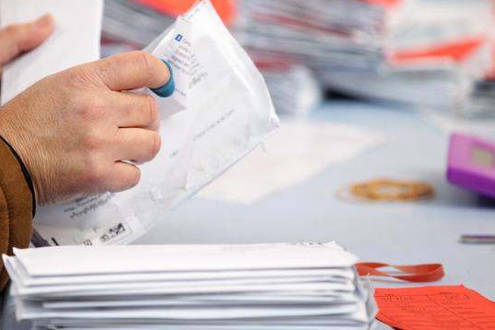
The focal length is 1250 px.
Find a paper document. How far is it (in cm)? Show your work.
Pixel: (185, 130)
Endpoints: (92, 243), (244, 53)
Size in the image = √((244 − 92)² + (243 − 53)²) = 243 px
Physical size ≈ 22.3 cm
Distance from the camera = focal length × physical size / size in the image = 1250 × 22.3 / 243 = 114.7 cm
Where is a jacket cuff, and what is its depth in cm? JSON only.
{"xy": [5, 179], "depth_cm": 103.3}
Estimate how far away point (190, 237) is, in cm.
124.6
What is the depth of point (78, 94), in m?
1.073
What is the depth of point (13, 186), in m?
1.036
